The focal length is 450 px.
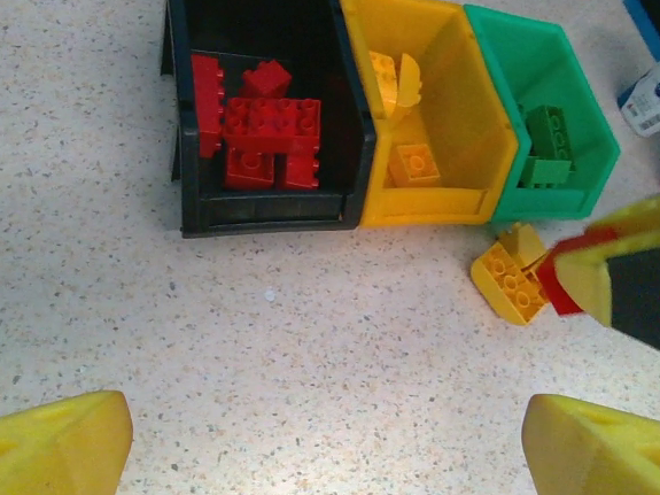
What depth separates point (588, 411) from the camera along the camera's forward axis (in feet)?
0.263

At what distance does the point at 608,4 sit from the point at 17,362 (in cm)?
84.8

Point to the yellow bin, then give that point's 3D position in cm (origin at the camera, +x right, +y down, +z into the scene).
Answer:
(428, 205), at (7.3, -3.1, 33.4)

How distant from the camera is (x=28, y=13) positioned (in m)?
0.312

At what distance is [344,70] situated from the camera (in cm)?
30.1

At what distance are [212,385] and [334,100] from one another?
207 mm

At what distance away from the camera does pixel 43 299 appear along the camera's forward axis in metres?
0.250

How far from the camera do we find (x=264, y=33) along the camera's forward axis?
0.352 metres

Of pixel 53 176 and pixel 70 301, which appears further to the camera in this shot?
pixel 53 176

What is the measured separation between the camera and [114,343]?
0.838 feet

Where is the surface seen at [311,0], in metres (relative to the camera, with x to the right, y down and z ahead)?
(-0.014, -0.184, 0.333)

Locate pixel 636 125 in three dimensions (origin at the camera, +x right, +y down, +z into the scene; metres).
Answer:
(0.378, -0.150, 0.558)

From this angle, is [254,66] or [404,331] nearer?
[404,331]

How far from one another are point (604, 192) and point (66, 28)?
53.2cm

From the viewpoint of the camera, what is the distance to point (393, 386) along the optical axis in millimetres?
312

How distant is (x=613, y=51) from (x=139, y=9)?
61.6cm

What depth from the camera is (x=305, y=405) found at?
0.284 metres

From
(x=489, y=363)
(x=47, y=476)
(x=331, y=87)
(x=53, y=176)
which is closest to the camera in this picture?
(x=47, y=476)
